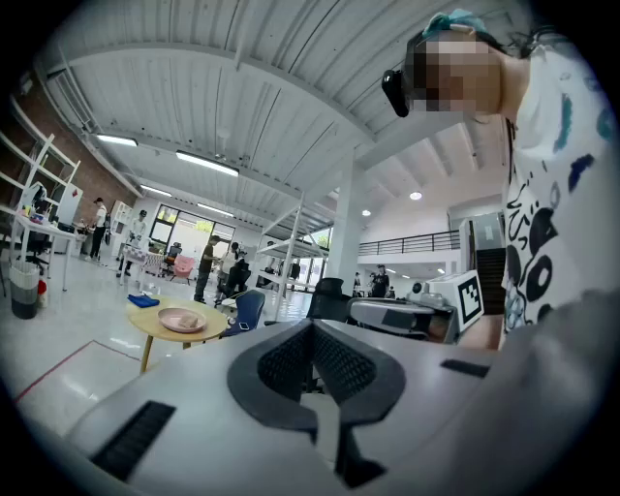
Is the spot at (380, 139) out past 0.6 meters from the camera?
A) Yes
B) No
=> A
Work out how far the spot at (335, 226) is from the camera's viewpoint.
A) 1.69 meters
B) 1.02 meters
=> A
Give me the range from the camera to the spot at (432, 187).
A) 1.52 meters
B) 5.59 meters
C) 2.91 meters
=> B
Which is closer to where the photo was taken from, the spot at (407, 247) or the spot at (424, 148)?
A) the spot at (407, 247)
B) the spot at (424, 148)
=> B
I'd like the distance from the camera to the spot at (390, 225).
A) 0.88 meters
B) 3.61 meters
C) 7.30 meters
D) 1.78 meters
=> C
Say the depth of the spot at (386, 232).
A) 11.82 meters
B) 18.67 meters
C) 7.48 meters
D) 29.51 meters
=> C
